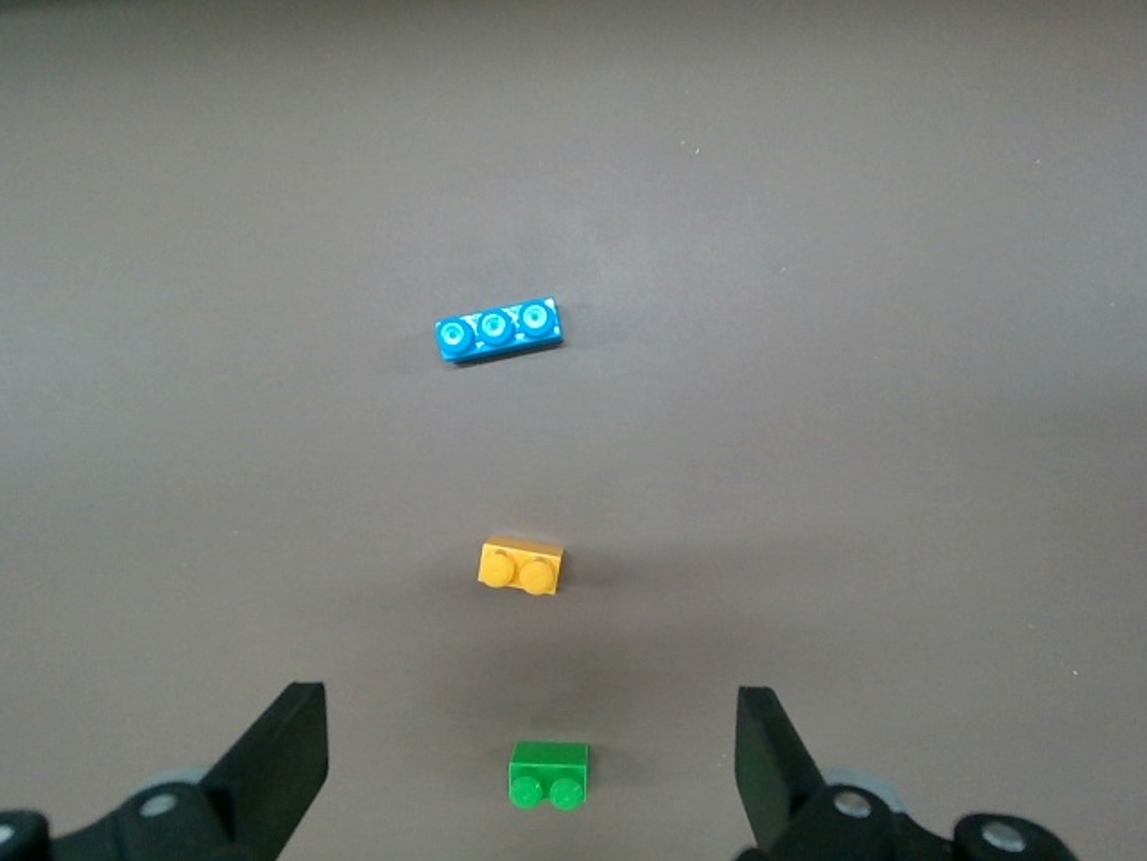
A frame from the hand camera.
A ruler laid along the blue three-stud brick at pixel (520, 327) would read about 9.5cm.
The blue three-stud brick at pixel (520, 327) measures 3.6cm across.
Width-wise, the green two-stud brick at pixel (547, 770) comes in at 4.4cm.
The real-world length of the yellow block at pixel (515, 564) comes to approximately 6.1cm.
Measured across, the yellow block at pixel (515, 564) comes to 3.9cm.
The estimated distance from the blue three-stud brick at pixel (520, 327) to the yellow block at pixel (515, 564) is 18.4cm.
